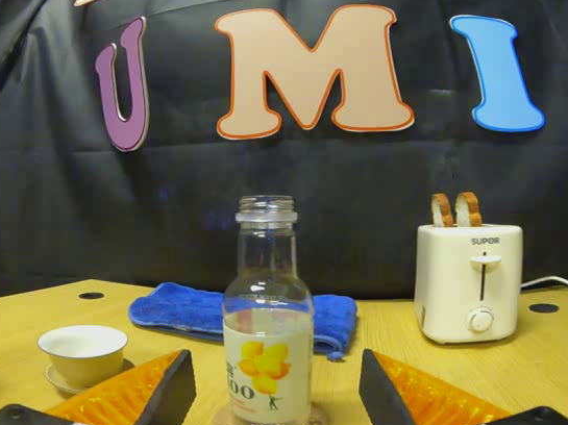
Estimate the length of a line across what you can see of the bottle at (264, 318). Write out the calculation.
Physical size ≈ 6.5 cm
Opposite edges: (223, 318), (313, 318)
Size in pixels = 313 − 223 = 90 px
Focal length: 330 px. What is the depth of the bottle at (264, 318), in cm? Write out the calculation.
Distance = focal length × physical size / size in pixels = 330 × 6.5 / 90 = 23.8 cm
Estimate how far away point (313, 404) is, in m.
0.289
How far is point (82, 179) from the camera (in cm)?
78.2
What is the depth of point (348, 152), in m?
0.650
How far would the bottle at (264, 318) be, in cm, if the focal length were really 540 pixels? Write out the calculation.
Distance = focal length × physical size / size in pixels = 540 × 6.5 / 90 = 39.0 cm
